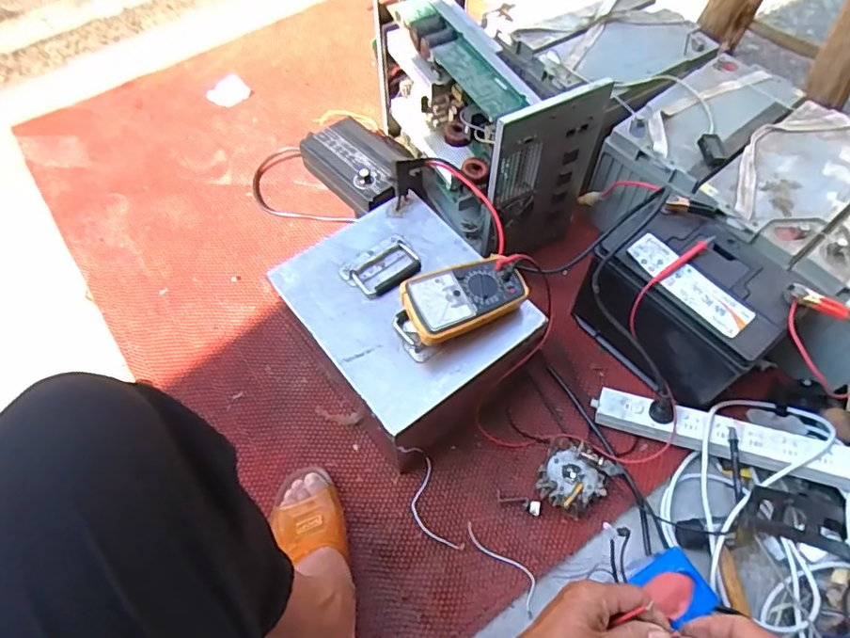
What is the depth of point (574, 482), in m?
0.765
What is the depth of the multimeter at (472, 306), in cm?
73.8
